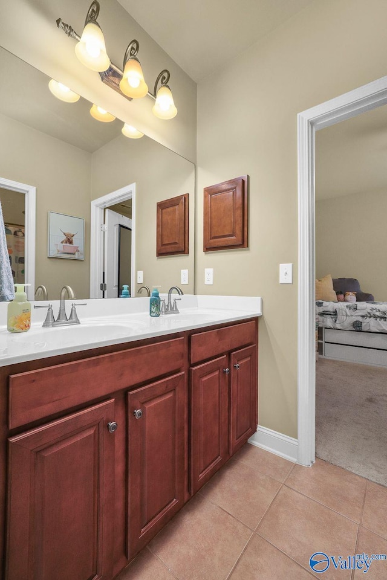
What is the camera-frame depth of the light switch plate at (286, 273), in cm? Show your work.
Edges: (286, 263), (286, 284)
Physical size across the view ~ 12.6 cm
Apparent size = 284 - 263 = 21 px
Focal length ~ 260 px
Distance from the camera = focal length * physical size / apparent size = 260 * 12.6 / 21 = 156.0 cm
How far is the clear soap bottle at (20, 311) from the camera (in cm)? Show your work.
Edges: (19, 283), (19, 333)
Physical size across the view ~ 19.0 cm
Apparent size = 333 - 283 = 50 px
Distance from the camera = focal length * physical size / apparent size = 260 * 19.0 / 50 = 98.8 cm
